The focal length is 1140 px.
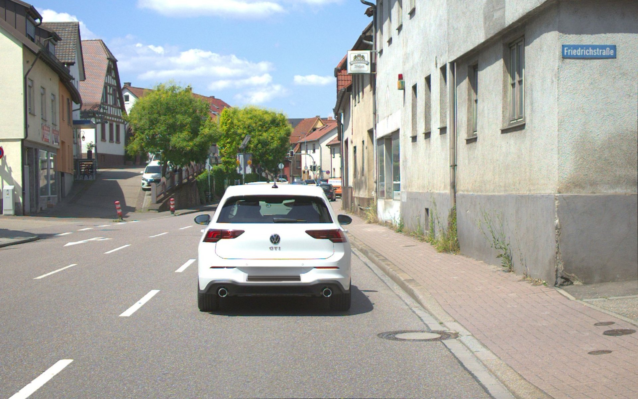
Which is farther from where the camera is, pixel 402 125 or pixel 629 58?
pixel 402 125

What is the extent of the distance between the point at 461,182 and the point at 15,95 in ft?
102

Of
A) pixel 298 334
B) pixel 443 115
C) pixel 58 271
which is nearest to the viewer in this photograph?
pixel 298 334

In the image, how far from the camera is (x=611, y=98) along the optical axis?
13.2 metres

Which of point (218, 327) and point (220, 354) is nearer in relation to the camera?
point (220, 354)

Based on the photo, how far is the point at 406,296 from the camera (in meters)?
15.1

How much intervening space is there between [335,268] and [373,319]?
837mm

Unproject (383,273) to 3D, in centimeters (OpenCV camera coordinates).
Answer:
(110, 128, 1876)

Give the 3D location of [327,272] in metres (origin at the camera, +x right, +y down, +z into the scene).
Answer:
(0.12, 0.81, 12.09)

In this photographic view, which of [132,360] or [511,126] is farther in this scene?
[511,126]

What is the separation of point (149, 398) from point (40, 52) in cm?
4282

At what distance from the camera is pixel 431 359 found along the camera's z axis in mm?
9739

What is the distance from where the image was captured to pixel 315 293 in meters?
12.1

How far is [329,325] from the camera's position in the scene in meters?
11.9

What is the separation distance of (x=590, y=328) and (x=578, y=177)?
113 inches

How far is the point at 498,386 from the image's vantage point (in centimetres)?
853

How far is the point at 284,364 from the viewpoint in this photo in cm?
942

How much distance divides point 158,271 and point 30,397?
1092 centimetres

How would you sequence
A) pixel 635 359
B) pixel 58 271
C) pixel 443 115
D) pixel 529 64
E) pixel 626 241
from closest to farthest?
pixel 635 359 < pixel 626 241 < pixel 529 64 < pixel 58 271 < pixel 443 115

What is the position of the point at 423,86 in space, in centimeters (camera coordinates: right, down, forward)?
(249, -251, 2656)

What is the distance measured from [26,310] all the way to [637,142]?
7294 millimetres

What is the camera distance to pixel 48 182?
5224 cm

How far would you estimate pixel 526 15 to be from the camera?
14650 millimetres
